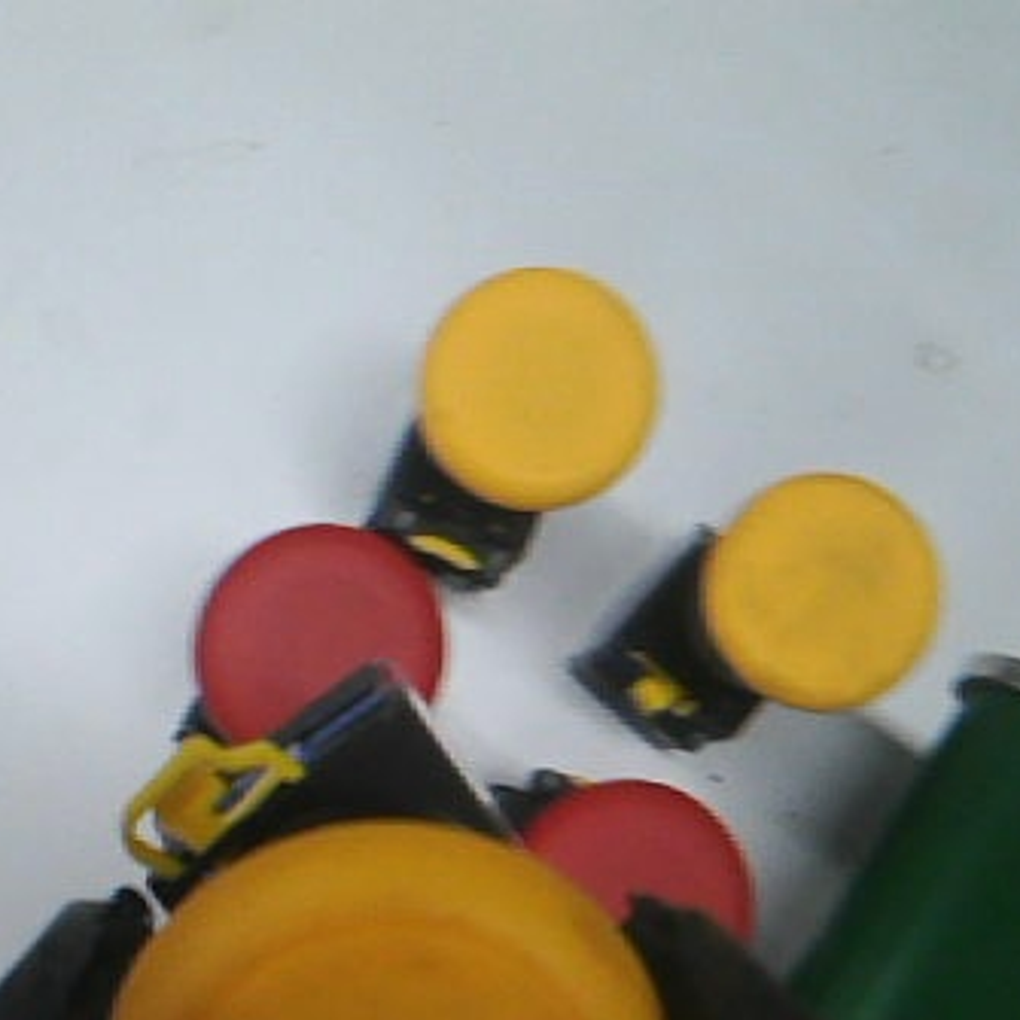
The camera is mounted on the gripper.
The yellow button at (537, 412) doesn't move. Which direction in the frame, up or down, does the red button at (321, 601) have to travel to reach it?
up
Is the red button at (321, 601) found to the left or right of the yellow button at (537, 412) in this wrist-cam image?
left
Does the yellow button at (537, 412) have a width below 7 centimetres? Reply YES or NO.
YES
